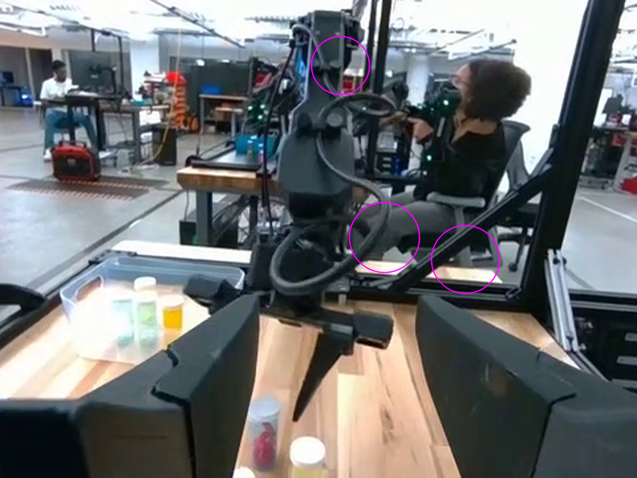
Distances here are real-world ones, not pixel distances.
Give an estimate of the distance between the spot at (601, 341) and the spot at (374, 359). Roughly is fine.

17 inches

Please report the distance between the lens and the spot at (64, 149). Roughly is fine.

182 inches

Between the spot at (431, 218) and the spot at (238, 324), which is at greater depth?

the spot at (431, 218)

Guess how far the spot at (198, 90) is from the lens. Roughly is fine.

185 inches

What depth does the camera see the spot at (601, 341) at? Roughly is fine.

29 inches

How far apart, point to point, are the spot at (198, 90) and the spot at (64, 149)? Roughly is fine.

63 inches

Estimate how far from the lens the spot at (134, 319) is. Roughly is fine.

21 inches

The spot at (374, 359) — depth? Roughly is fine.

22 inches

